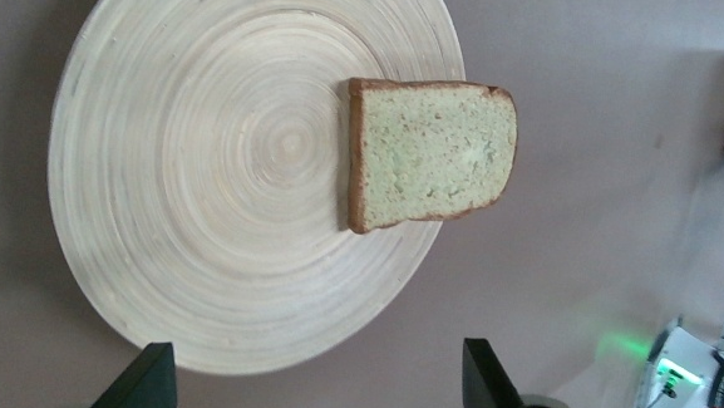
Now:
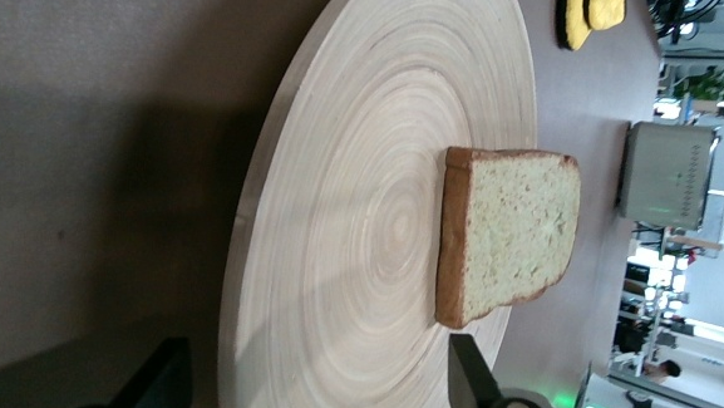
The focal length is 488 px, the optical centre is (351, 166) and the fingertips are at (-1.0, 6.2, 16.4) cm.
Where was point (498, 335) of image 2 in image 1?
[423, 247]
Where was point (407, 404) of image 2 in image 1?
[306, 286]
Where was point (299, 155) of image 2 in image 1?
[118, 82]
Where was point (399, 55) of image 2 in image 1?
[251, 3]
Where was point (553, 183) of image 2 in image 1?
[475, 113]
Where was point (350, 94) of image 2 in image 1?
[188, 37]
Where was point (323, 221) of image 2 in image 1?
[181, 131]
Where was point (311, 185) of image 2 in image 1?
[154, 104]
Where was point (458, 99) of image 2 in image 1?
[354, 36]
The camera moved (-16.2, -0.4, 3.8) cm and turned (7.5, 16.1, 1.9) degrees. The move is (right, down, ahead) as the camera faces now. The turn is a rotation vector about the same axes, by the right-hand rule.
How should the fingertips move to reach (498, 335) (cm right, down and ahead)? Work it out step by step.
Same point in image 1: (423, 247)
Lens distortion: small
Without the rotation = (423, 247) rotated by (-7.5, -16.1, -1.9) degrees = (289, 314)
Disparity in x = 289 - 498 = -209 px
Pixels from centre = 289 - 351 = -62 px
Depth = (focal length * move right - pixels from centre * move ahead) / disparity = (488 * (-16.2) - (-62) * 3.8) / (-209) = (-7905.6 - (-235.6)) / (-209) = -7670 / (-209) = 36.7 cm
Right of the camera ≈ 11.2 cm
Down from the camera ≈ 12.8 cm
Offset = (right, down, depth) - fingertips = (11.2, 12.8, 36.7) - (-1.0, 6.2, 16.4) = (12.2, 6.6, 20.3) cm
Would the fingertips close on that exact spot? no
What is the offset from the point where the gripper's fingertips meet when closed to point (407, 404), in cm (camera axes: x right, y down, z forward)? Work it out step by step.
Same point in image 1: (306, 286)
Lens distortion: small
Without the rotation = (306, 286) rotated by (-7.5, -16.1, -1.9) degrees = (160, 372)
Disparity in x = 160 - 407 = -247 px
Pixels from centre = 160 - 351 = -191 px
Depth = (focal length * move right - pixels from centre * move ahead) / disparity = (488 * (-16.2) - (-191) * 3.8) / (-247) = (-7905.6 - (-725.8)) / (-247) = -7179.8 / (-247) = 29.1 cm
Right of the camera = (x - centre x) * depth / focal length = (407 - 351) * 29.1 / 488 = 3.3 cm
Down from the camera = (y - centre y) * depth / focal length = (404 - 166) * 29.1 / 488 = 14.2 cm
Offset = (right, down, depth) - fingertips = (3.3, 14.2, 29.1) - (-1.0, 6.2, 16.4) = (4.3, 8.0, 12.7) cm
Would the fingertips close on that exact spot? no
